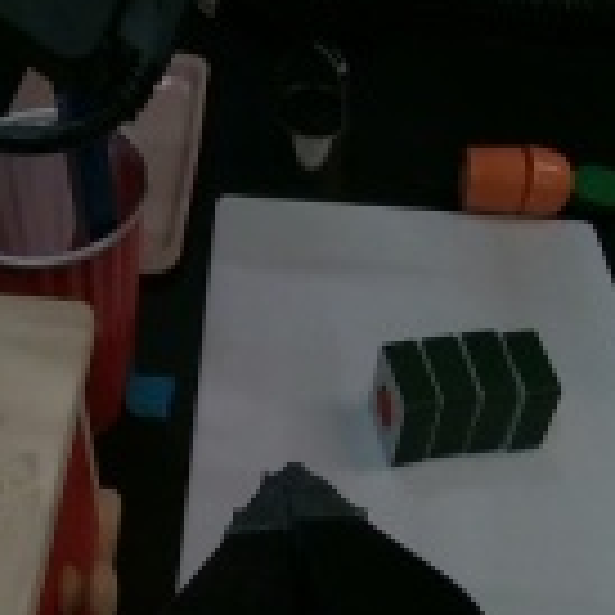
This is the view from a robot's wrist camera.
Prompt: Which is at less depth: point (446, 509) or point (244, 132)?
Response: point (446, 509)

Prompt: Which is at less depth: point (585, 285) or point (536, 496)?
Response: point (536, 496)

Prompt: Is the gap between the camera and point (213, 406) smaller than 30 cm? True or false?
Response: false

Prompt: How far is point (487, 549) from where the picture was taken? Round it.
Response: 34 cm

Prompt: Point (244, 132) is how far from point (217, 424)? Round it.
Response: 23 cm

